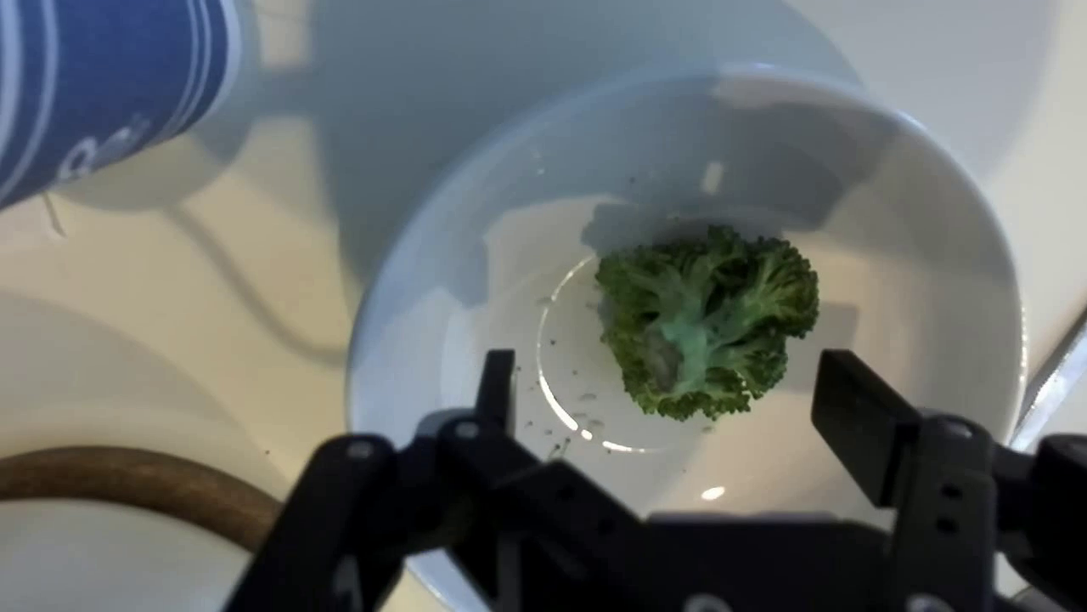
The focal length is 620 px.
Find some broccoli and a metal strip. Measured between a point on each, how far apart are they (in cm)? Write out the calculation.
Broccoli: pixel (705, 323), depth ≈ 16.8 cm
Metal strip: pixel (1054, 386), depth ≈ 23.0 cm
Difference in the image plane ≈ 14.7 cm
Depth difference = 23.0 − 16.8 = 6.2 cm
Distance = √(difference in the image plane² + depth difference²) = √(14.7² + 6.2²) = 16.0 cm
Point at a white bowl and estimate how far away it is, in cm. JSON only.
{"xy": [952, 280], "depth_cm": 16.9}
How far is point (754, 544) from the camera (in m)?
0.09
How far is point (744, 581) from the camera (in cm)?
8.3
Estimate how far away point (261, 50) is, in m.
0.18
